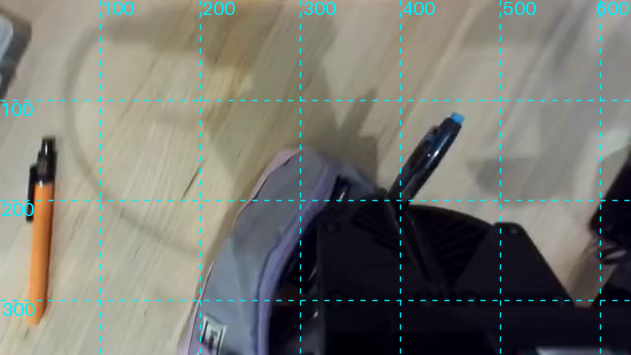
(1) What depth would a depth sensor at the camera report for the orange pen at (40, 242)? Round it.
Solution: 26 cm
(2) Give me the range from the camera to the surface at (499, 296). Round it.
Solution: 13 cm
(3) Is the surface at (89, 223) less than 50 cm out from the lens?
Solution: yes
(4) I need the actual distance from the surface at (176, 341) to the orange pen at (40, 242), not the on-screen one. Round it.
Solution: 13 cm
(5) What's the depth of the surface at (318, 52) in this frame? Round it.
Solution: 29 cm
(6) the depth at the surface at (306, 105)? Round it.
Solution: 29 cm
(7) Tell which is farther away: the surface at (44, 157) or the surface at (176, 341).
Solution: the surface at (176, 341)
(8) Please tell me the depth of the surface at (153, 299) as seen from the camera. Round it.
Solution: 30 cm
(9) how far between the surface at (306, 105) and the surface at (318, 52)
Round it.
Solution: 4 cm
